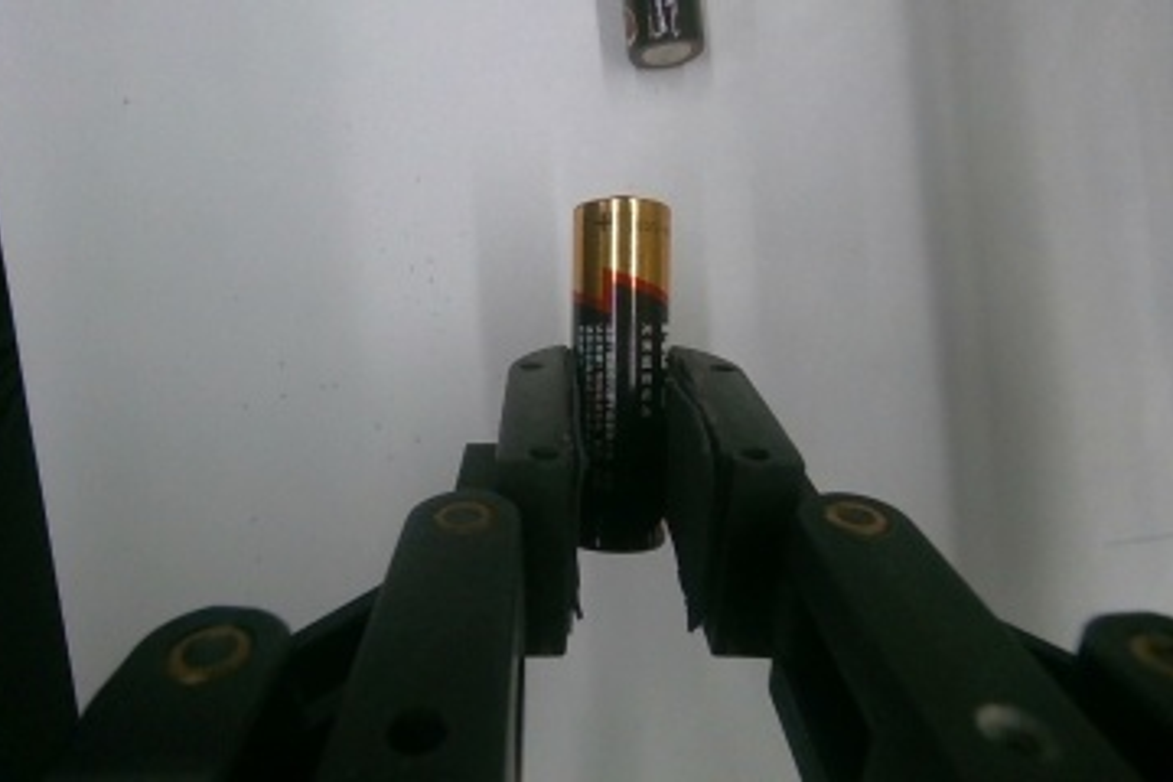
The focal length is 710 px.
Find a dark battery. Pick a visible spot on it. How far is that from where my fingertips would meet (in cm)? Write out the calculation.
Where the fingertips would meet: pixel (618, 432), depth ≈ 11.2 cm
Dark battery: pixel (663, 50), depth ≈ 12.8 cm
Ahead = object depth - fingertip depth = 12.8 - 11.2 = 1.6 cm
Right of the fingertips ≈ 0.9 cm
Down from the fingertips ≈ -6.8 cm
Total distance = sqrt(ahead^2 + right^2 + down^2) = sqrt(1.6^2 + 0.9^2 + (-6.8)^2) = 7.0 cm
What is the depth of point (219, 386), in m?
0.140
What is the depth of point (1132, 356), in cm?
14.0
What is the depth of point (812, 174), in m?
0.139
